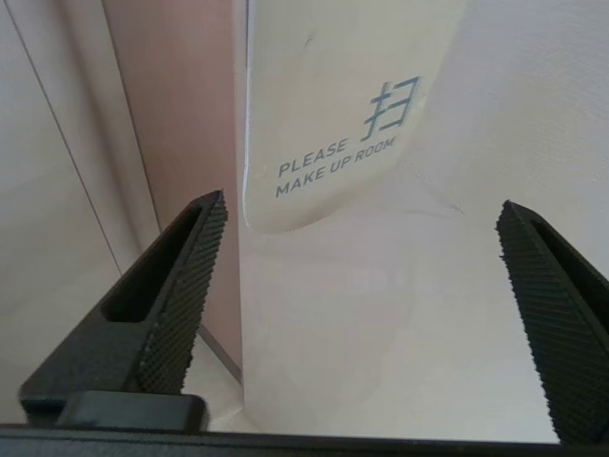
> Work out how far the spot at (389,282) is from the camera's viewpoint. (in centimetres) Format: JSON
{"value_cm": 27.0}
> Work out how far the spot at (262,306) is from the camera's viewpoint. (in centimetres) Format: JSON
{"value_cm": 48.1}
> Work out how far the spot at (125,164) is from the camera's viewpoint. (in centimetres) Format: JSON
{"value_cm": 67.5}
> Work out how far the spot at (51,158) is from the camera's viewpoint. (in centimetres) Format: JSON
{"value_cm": 55.1}
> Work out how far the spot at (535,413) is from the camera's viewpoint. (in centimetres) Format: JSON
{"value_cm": 23.2}
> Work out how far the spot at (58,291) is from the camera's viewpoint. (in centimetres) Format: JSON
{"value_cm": 69.6}
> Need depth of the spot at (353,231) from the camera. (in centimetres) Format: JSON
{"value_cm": 27.1}
